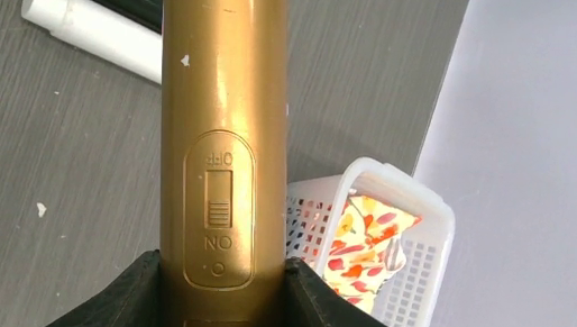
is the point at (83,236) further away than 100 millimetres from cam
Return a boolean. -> true
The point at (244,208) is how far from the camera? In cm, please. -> 11.5 centimetres
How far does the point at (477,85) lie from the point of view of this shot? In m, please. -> 0.774 metres
